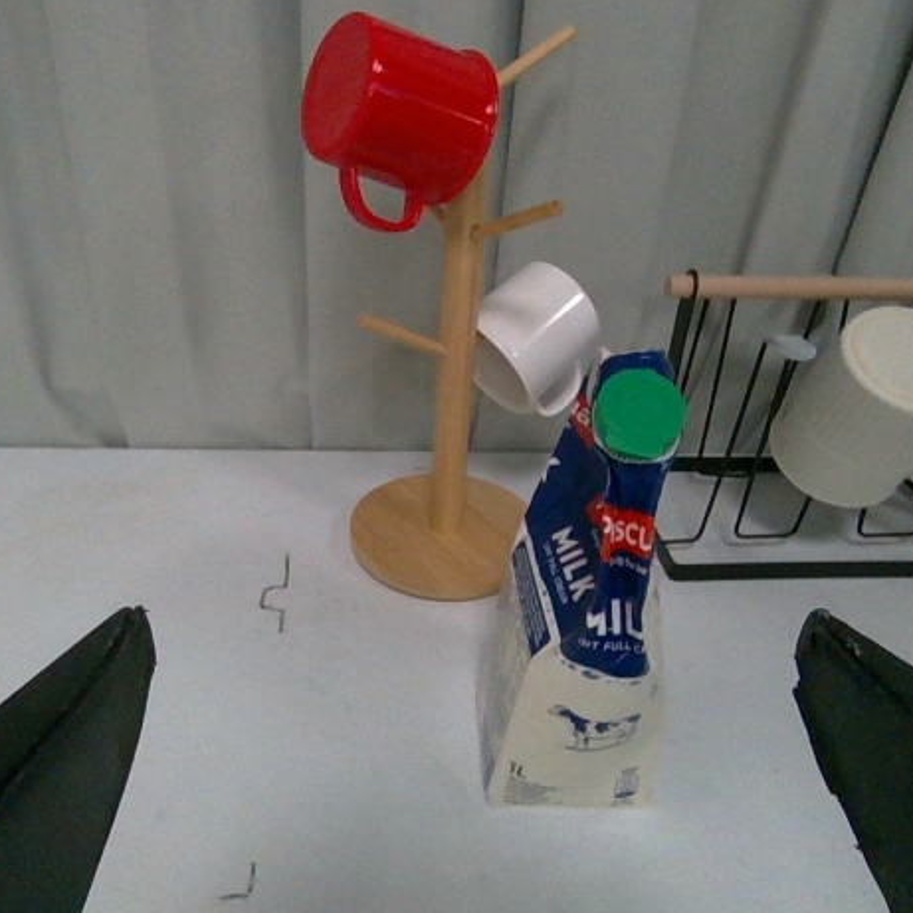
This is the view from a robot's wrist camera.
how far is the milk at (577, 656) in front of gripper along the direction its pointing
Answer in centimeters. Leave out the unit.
13.6

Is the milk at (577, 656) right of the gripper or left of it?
right

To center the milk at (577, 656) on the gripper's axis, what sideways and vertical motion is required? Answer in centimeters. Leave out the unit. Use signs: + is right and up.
6.1, -14.2

